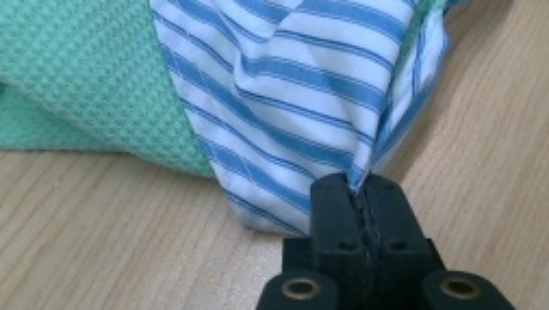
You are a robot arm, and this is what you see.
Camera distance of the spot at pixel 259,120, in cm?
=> 10.2 centimeters.
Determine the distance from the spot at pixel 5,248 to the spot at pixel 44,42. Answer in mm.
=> 54 millimeters.
